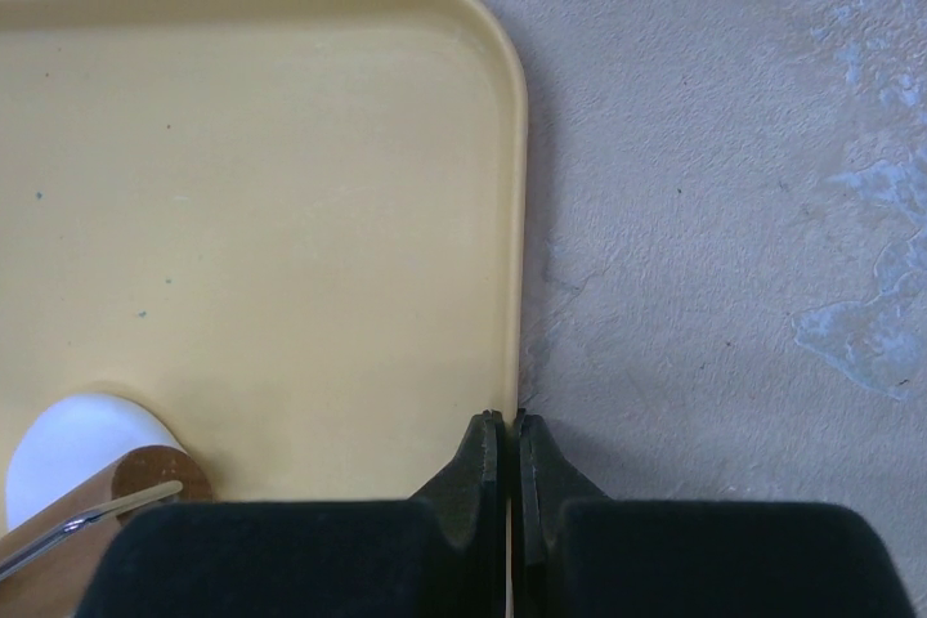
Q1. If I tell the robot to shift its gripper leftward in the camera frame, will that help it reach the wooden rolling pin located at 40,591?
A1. yes

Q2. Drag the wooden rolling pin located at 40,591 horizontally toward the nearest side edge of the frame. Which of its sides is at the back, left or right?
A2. right

